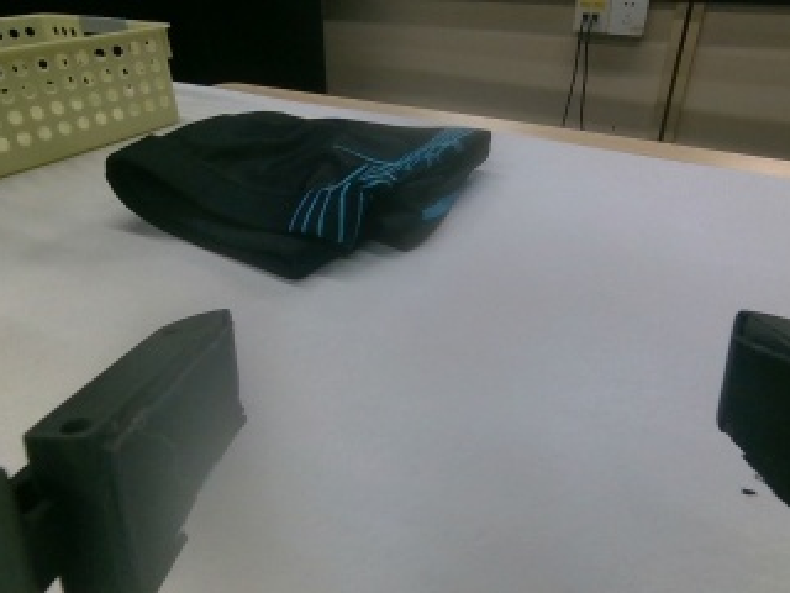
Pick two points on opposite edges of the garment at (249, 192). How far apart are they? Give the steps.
Physical span: about 19.8 cm
Endpoints: (108, 180), (450, 209)
Apparent span = sqrt((450 - 108)^2 + (209 - 180)^2) = 343 px
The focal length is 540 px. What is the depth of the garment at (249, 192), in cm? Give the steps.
Depth = focal length * physical span / apparent span = 540 * 19.8 / 343 = 31.2 cm
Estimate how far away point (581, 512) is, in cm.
15.8
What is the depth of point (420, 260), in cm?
27.8
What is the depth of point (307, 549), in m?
0.150
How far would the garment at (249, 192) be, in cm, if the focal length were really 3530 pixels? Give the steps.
Depth = focal length * physical span / apparent span = 3530 * 19.8 / 343 = 203.8 cm
